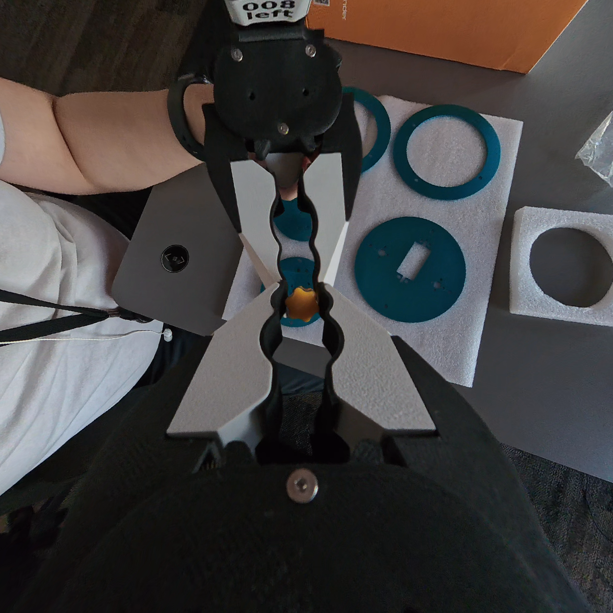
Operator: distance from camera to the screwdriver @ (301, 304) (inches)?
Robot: Approximately 4.9 inches
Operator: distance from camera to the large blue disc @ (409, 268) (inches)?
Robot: Approximately 11.4 inches
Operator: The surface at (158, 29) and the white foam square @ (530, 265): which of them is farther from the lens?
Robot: The surface at (158, 29)
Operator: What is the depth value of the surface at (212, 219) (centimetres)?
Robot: Approximately 31.5 centimetres
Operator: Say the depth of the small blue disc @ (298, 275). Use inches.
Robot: Approximately 11.4 inches
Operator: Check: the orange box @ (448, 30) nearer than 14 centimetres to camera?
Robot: Nope
